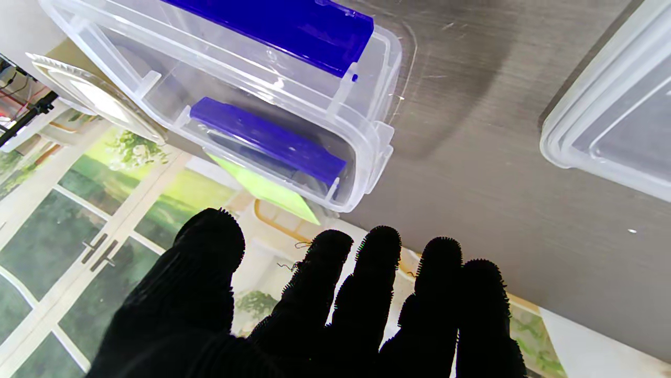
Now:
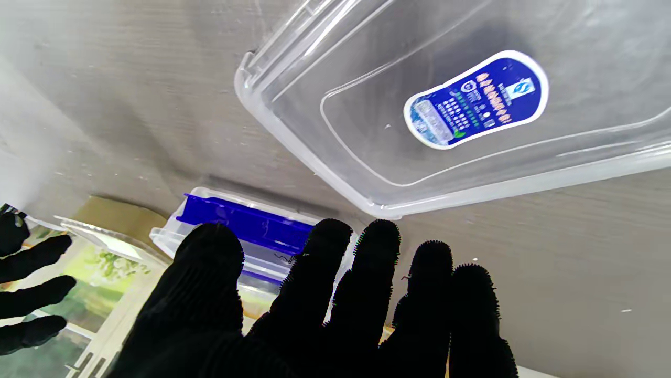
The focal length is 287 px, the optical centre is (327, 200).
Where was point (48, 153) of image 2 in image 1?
out of view
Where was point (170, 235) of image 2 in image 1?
[72, 10]
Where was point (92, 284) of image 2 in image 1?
[111, 168]
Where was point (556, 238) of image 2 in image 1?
out of view
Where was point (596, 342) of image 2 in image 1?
out of view
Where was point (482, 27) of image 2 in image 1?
out of view
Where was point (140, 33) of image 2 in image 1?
out of view
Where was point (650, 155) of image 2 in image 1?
out of view
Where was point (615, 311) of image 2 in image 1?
out of view
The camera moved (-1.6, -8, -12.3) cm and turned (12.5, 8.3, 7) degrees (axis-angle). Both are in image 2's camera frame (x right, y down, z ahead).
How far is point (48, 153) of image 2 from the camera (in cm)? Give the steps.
Same point in image 1: out of view, so can't triangulate
Depth ≈ 37.8 cm
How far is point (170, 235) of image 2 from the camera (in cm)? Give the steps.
Same point in image 1: (72, 10)
Lens distortion: small
Without the rotation = (72, 10) rotated by (-12.5, -8.3, -7) degrees = (2, 103)
Disparity in x = 2 − 170 = -168 px
Pixels from centre = 2 − 327 = -325 px
Depth = (focal length × move right − pixels from centre × move ahead) ÷ disparity = (287 × (-1.6) − (-325) × (-12.3)) ÷ (-168) = (-459.2 − 3997.5) ÷ (-168) = -4456.7 ÷ (-168) = 26.5 cm
